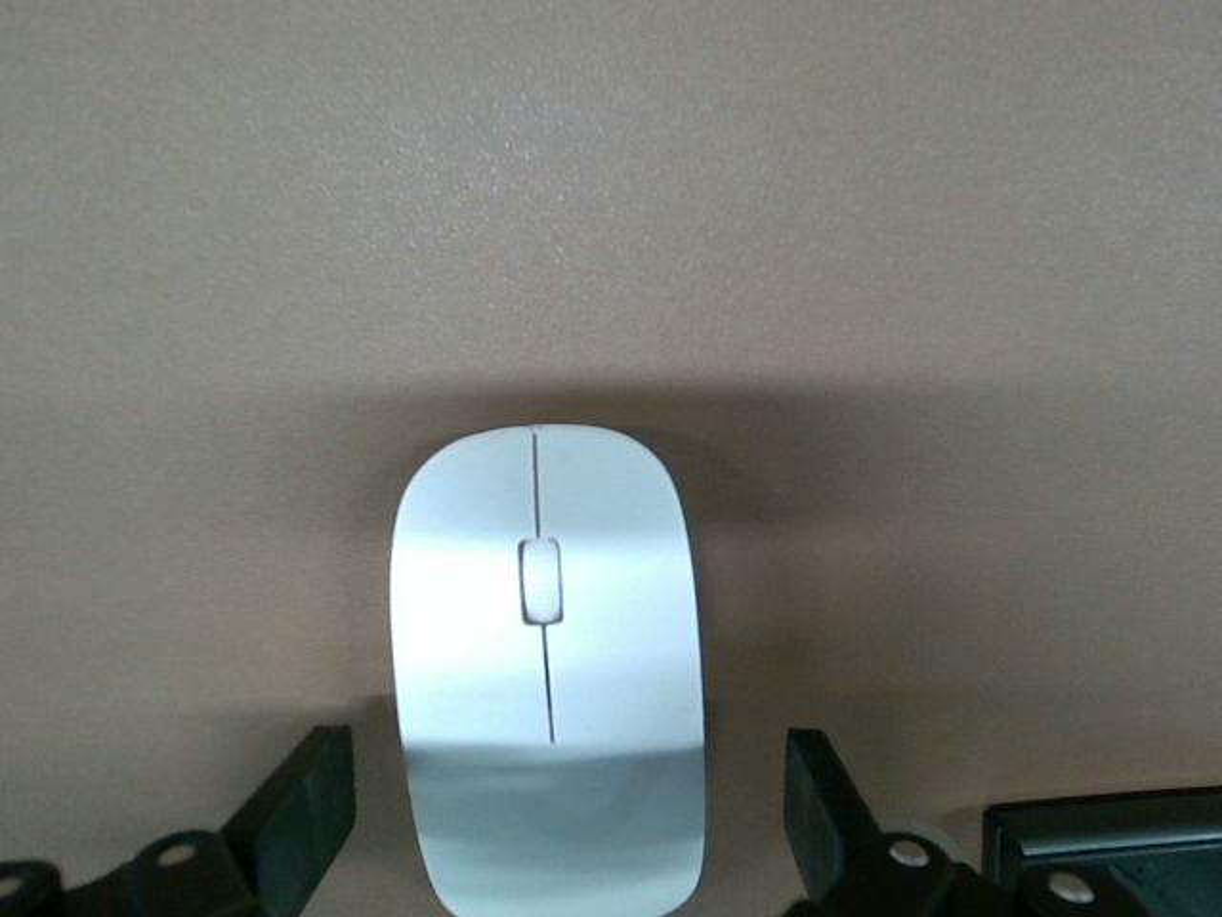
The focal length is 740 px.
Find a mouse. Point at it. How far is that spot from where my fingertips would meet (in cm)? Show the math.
Where the fingertips would meet: at (570, 746), depth ~ 16.4 cm
Mouse: at (548, 688), depth ~ 14.3 cm
Forward = object depth - fingertip depth = 14.3 - 16.4 = -2.1 cm
Right of the fingertips ~ -0.3 cm
Down from the fingertips ~ -1.9 cm
Total distance = sqrt(forward**2 + right**2 + down**2) = sqrt((-2.1)**2 + (-0.3)**2 + (-1.9)**2) = 2.8 cm
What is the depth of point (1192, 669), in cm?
16.7
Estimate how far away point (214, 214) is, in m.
0.139
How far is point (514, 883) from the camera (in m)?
0.154
